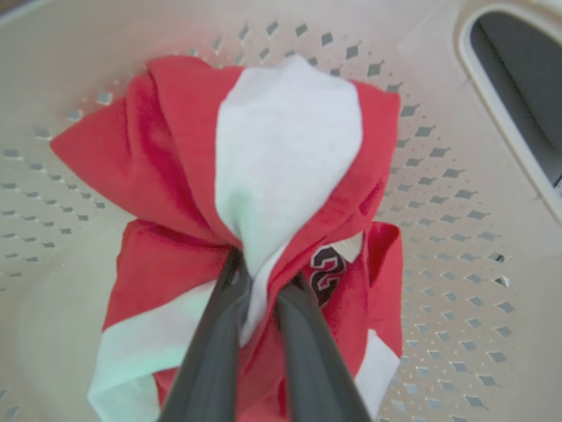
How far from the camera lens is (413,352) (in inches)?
6.95

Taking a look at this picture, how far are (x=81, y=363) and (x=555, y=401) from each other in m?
0.26

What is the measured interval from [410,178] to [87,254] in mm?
212

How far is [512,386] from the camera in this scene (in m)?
0.13

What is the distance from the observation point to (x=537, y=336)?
0.14 meters

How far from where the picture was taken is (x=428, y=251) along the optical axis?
0.17 meters

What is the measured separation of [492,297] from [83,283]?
249mm

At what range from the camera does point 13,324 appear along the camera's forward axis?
0.16 meters

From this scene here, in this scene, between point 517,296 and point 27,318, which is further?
point 27,318

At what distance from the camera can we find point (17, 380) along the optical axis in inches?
6.34

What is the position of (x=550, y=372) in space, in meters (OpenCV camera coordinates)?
(0.119, 0.071, 0.127)

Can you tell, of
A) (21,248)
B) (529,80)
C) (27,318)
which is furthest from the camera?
(529,80)

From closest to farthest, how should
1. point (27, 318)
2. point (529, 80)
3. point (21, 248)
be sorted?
point (21, 248) → point (27, 318) → point (529, 80)

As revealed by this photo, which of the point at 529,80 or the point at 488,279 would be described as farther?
the point at 529,80

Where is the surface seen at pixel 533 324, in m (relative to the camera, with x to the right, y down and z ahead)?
(0.119, 0.054, 0.137)

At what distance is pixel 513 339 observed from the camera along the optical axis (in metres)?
0.14

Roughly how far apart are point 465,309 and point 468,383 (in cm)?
3.7

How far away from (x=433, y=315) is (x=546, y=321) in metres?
0.05

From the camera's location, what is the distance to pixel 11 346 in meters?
0.16

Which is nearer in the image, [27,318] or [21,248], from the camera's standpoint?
[21,248]

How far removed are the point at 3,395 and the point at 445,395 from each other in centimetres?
25.8

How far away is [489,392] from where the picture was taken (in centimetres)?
13.9

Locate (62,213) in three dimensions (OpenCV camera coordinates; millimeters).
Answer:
(-124, 1, 150)
